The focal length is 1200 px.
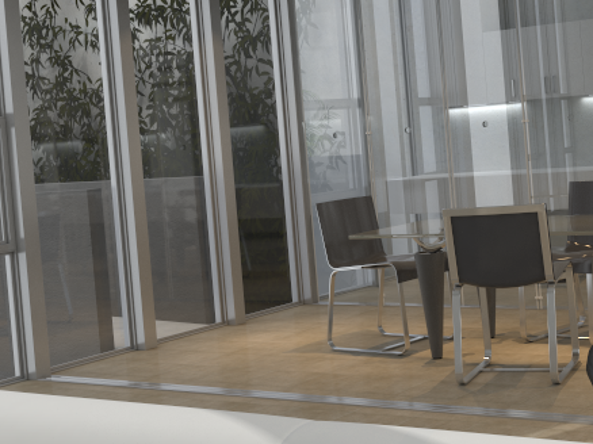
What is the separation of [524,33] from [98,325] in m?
3.48

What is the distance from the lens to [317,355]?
24.4 feet

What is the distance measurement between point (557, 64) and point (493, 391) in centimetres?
293

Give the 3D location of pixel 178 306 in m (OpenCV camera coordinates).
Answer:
(-0.83, 0.59, 8.59)

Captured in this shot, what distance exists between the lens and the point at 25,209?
7.41 metres

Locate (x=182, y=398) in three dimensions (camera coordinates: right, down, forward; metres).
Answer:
(-0.61, 0.94, 6.55)

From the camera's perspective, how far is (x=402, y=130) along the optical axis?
29.2 ft

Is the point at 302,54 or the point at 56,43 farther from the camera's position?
the point at 302,54

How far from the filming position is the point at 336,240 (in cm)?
757

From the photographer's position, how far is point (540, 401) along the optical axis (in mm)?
5715

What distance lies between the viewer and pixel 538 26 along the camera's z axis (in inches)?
319

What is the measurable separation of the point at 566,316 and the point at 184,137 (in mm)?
2967

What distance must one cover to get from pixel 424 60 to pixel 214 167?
1730 millimetres

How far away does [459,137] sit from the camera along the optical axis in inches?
340

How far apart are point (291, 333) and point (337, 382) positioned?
175 cm

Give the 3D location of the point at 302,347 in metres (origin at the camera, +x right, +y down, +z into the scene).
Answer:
(0.04, 0.80, 7.76)

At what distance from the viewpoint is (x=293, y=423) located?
2.77 metres

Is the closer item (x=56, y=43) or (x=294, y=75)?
(x=56, y=43)

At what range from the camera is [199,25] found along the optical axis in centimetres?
878

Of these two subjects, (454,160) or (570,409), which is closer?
(570,409)

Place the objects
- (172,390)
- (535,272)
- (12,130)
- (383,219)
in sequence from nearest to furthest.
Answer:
1. (535,272)
2. (172,390)
3. (12,130)
4. (383,219)

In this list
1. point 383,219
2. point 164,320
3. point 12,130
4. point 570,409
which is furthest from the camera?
point 383,219

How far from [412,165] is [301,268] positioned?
1.36 meters
